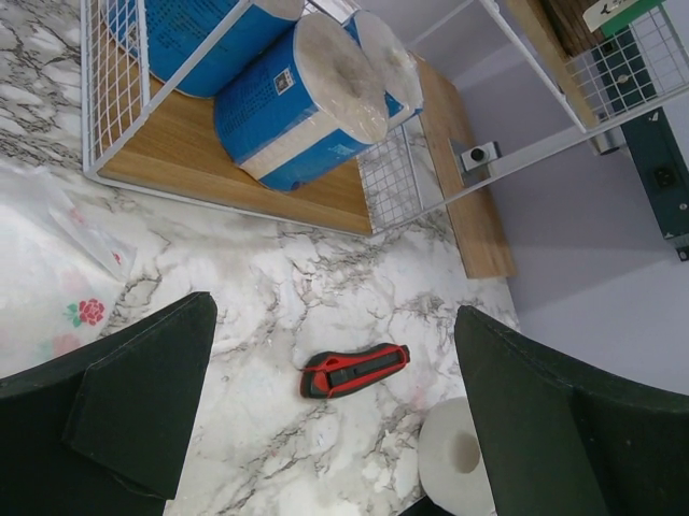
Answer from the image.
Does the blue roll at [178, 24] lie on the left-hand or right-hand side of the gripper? left
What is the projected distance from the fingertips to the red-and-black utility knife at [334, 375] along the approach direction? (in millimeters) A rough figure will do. 77 millimetres
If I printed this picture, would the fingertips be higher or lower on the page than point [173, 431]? higher
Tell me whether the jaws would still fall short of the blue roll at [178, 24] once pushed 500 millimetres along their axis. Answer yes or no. no
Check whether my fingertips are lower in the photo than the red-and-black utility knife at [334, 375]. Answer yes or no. no
